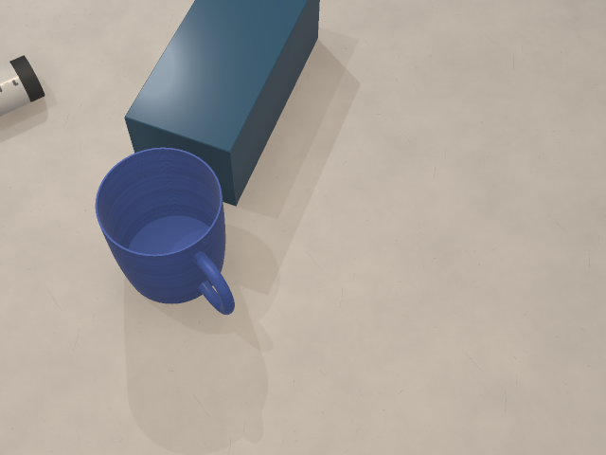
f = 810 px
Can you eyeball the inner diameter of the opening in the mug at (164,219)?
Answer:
3.7 inches
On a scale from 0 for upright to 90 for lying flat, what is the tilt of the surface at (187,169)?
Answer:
1 degree
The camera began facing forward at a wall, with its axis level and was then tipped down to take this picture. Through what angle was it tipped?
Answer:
61 degrees
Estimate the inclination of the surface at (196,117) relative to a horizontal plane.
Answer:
0 degrees
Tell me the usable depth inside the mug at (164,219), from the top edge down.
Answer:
3.9 inches
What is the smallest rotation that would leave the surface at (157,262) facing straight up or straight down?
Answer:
90 degrees
